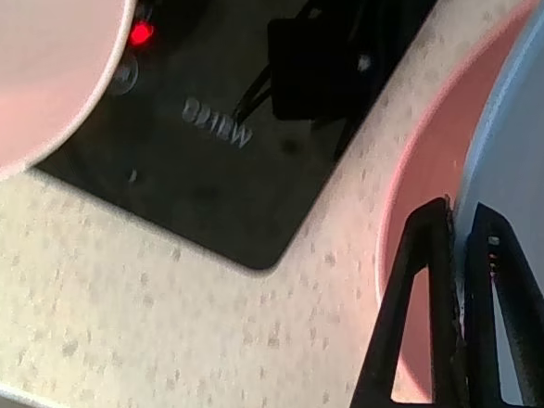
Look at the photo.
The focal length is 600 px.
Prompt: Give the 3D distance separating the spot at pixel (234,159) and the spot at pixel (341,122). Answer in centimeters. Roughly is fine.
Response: 4 centimeters

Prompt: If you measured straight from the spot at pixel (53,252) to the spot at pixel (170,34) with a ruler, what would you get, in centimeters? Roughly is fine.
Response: That's roughly 9 centimeters.

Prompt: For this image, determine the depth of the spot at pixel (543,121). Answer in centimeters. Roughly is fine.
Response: Its depth is about 14 centimeters.

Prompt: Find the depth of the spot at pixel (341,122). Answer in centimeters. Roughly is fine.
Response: I'd estimate 19 centimeters.

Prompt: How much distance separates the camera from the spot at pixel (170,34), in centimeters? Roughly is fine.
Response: 18 centimeters or so.

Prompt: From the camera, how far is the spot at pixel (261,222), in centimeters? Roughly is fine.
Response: 21 centimeters from the camera.

